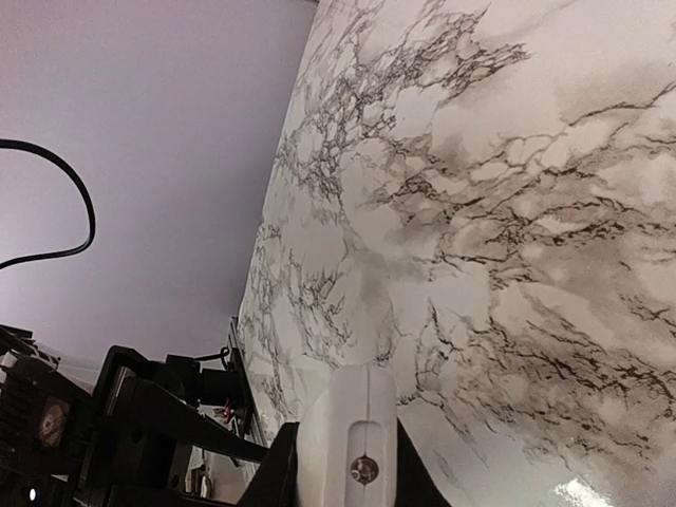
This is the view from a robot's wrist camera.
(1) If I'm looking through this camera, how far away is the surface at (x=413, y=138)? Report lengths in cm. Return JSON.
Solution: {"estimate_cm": 22.3}
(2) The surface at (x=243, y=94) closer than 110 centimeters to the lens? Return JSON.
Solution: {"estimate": true}
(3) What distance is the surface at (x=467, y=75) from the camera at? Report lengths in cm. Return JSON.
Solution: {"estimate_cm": 17.9}
